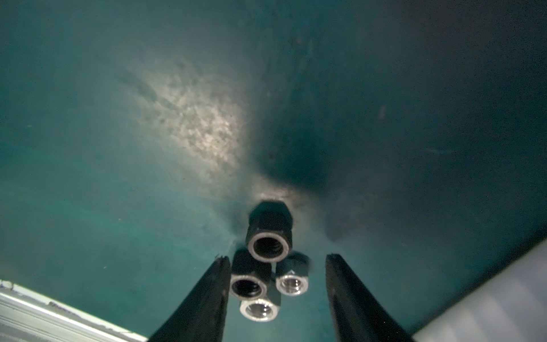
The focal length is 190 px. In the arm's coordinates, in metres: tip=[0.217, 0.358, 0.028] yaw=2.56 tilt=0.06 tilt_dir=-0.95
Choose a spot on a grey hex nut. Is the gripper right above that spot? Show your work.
Grey hex nut: pixel (268, 239)
Spot straight below the gripper: (274, 250)
Offset right in the picture ≈ -0.003 m
Offset up in the picture ≈ 0.014 m
Picture right, in the arm's axes = (cos(yaw), sin(yaw)) = (cos(2.56), sin(2.56)) = (-0.836, 0.549)
Picture up, in the arm's axes = (-sin(yaw), cos(yaw)) = (-0.549, -0.836)
Move = offset right × picture right + offset up × picture up = -0.003 × (-0.836, 0.549) + 0.014 × (-0.549, -0.836) = (-0.005, -0.013) m
Target = tip + move = (0.217, 0.358) + (-0.005, -0.013) = (0.212, 0.345) m
Length of the move = √((-0.005)² + (-0.013)²) = 0.014 m
Lined up (within 0.02 m)? 0.014 < 0.02, so yes
